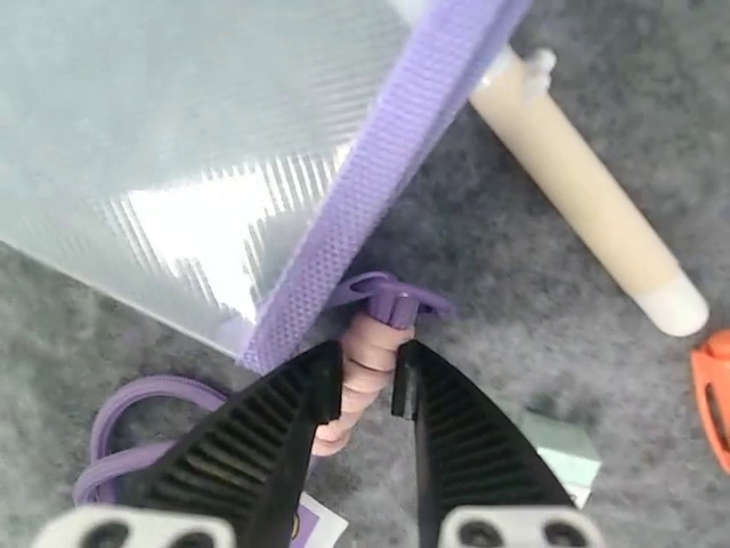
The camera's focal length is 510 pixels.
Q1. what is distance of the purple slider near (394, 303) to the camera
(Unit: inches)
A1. about 4.7 in

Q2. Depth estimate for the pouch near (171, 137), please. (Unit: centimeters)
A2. about 11.9 cm

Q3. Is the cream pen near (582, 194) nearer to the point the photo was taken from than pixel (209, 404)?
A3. yes

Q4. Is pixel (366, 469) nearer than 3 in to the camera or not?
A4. no

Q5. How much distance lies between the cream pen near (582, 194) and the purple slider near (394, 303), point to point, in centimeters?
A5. about 4.7 cm

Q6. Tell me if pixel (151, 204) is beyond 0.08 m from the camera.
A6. yes

